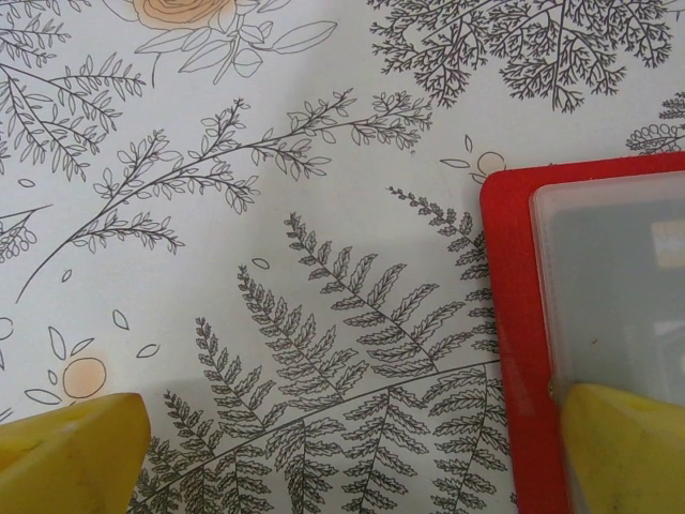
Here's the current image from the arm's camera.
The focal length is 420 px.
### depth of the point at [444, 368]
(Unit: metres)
0.104 m

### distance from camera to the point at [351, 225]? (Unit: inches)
4.5 in

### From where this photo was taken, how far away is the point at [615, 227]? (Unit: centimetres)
9.8 cm

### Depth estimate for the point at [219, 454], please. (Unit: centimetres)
10.6 cm

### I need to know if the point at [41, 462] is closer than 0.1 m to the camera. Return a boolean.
true

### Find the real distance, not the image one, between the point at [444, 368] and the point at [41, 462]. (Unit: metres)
0.083 m

